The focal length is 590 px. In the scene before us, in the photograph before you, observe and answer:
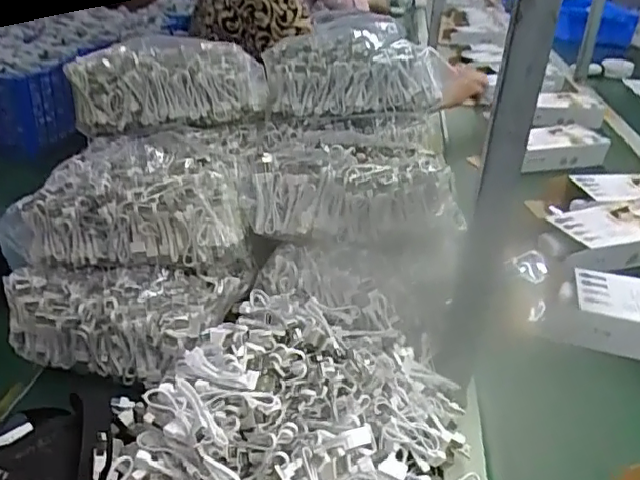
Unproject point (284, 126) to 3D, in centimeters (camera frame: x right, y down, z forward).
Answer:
(-4.4, -14.2, 73.8)

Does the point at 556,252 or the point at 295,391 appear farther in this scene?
the point at 556,252

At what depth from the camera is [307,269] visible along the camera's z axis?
623 millimetres

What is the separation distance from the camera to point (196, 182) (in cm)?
57.6

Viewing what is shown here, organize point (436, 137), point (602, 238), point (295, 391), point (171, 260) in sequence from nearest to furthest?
point (295, 391) < point (171, 260) < point (602, 238) < point (436, 137)

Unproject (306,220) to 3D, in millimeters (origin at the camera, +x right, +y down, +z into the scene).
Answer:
(-15, -22, 634)

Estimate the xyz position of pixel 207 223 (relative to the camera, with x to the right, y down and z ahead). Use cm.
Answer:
(-11.2, -1.7, 58.6)

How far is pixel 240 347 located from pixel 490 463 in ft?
0.831

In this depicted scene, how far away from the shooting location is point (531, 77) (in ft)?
1.418

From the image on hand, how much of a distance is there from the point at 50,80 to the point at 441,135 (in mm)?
1863

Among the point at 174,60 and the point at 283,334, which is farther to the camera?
the point at 174,60

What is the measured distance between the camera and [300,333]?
516 millimetres

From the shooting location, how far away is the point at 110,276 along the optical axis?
1.898 ft

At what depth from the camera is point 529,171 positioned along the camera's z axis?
1082mm

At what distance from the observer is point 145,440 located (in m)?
0.431

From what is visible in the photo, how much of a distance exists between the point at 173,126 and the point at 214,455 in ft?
1.338

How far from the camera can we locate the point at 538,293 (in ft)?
2.389

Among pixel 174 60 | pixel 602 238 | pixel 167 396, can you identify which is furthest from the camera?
pixel 602 238

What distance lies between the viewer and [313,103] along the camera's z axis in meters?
0.724

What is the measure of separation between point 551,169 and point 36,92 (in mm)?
2172

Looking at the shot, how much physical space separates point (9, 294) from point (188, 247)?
0.181 metres

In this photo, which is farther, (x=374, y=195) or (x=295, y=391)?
(x=374, y=195)

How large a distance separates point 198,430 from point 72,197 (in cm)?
28.3
